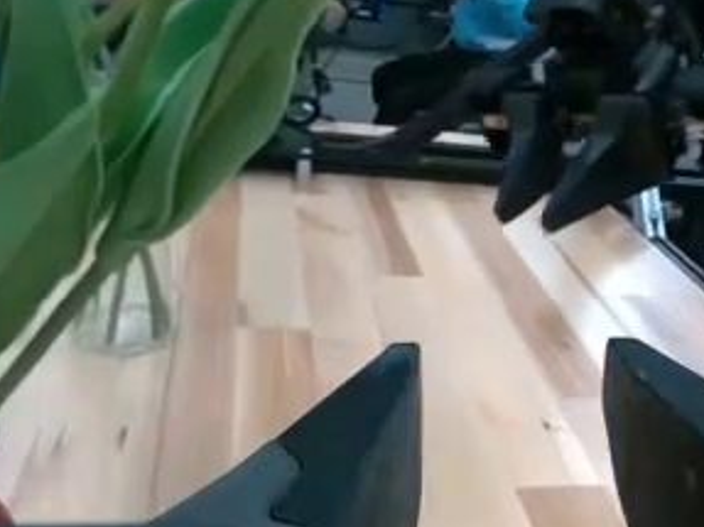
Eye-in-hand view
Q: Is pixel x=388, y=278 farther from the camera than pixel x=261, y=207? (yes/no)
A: No
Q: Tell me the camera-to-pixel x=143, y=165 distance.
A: ~5.6in
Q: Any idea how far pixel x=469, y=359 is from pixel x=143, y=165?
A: ~14.7in
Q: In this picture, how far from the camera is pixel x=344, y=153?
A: ~30.9in
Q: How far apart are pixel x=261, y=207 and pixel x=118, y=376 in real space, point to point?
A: ~10.6in
